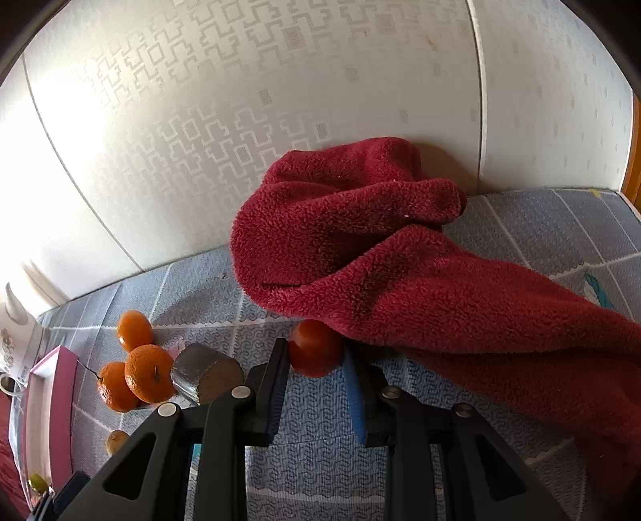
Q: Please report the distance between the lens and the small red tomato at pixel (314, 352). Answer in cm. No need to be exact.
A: 11
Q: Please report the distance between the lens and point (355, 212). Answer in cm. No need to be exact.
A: 10
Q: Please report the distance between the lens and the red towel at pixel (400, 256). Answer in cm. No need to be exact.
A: 10
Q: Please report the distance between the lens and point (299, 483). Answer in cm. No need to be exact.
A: 9
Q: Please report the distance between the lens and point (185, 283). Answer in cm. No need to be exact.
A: 21
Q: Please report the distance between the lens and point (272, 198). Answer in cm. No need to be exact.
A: 11
